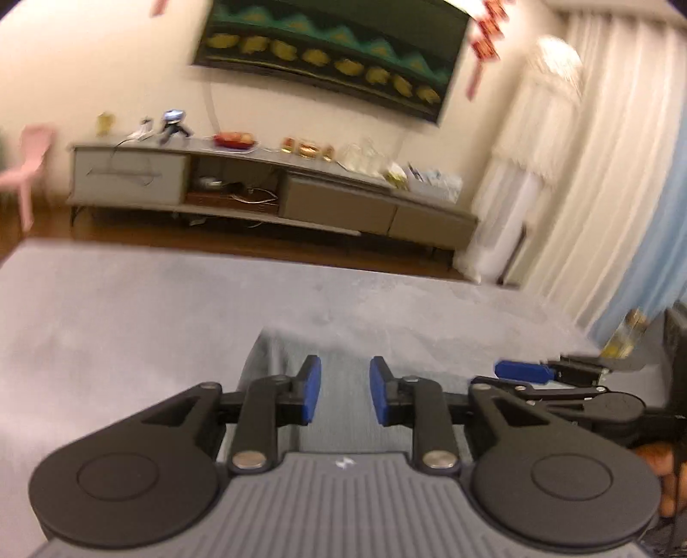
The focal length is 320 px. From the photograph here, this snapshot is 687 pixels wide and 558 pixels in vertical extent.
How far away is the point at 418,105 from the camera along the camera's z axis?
163.4 centimetres

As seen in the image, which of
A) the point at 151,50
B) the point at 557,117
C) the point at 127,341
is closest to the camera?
the point at 127,341

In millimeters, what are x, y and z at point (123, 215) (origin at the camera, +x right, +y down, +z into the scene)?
(-1218, -442, 1452)

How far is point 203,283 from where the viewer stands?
437mm

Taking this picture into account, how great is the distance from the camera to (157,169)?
3.977 feet

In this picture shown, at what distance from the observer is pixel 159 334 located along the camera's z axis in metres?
0.333

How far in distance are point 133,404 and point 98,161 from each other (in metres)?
1.440

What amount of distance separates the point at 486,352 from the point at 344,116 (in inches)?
63.72

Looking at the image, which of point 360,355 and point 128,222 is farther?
point 128,222

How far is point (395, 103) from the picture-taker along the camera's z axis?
62.88 inches

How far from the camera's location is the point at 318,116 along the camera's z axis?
63.67 inches

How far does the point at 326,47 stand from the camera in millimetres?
1313

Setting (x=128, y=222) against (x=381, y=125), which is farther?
(x=381, y=125)

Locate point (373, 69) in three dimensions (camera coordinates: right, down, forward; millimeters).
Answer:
(154, -1217, 1444)

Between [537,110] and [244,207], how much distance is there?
6.122ft

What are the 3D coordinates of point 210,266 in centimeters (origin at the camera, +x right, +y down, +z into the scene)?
(-20.8, -4.6, 47.7)

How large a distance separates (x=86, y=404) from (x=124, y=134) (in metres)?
1.665

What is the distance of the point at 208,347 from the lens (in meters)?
0.345

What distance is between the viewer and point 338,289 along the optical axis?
1.750 feet

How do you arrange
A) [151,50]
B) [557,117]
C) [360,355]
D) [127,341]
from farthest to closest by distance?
[557,117] → [151,50] → [360,355] → [127,341]

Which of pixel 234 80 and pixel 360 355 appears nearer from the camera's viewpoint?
pixel 360 355

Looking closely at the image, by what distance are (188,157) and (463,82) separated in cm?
172.3

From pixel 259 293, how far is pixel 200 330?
0.388 ft
